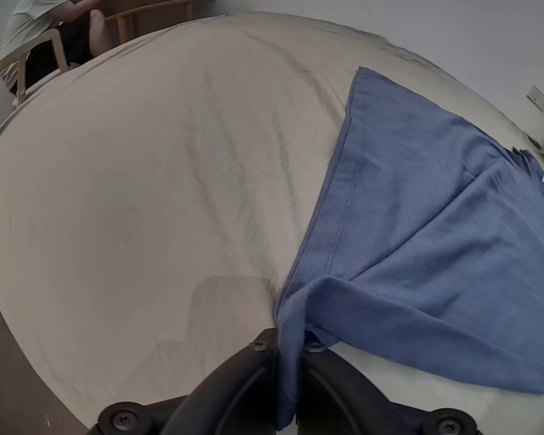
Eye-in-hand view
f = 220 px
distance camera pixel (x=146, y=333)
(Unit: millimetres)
105
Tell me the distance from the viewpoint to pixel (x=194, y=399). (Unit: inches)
1.9
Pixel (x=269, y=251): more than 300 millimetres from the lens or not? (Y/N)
N
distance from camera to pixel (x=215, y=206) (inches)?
6.0
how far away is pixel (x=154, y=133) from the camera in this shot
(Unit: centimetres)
19.3
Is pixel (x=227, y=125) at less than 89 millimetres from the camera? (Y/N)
N
